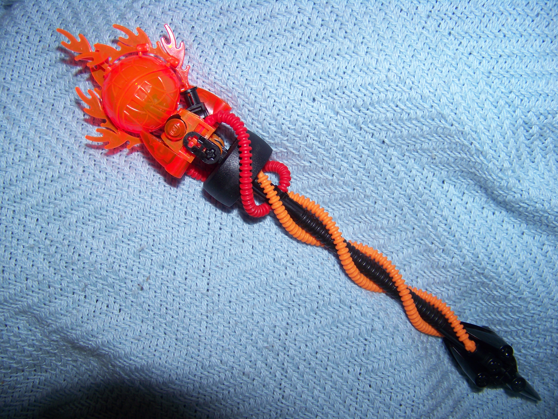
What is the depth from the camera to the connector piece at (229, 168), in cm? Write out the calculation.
Opposite edges: (261, 138), (215, 199)
Real size parallel to the image plane ≈ 3.1 cm
Apparent size = √((261 − 215)² + (199 − 138)²) = 76 px
Focal length ≈ 580 px
Distance from the camera = focal length × real size / apparent size = 580 × 3.1 / 76 = 23.7 cm
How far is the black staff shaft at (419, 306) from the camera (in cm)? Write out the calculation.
Opposite edges: (262, 176), (536, 400)
Real size parallel to the image plane ≈ 14.8 cm
Apparent size = √((536 − 262)² + (400 − 176)²) = 354 px
Distance from the camera = focal length × real size / apparent size = 580 × 14.8 / 354 = 24.2 cm
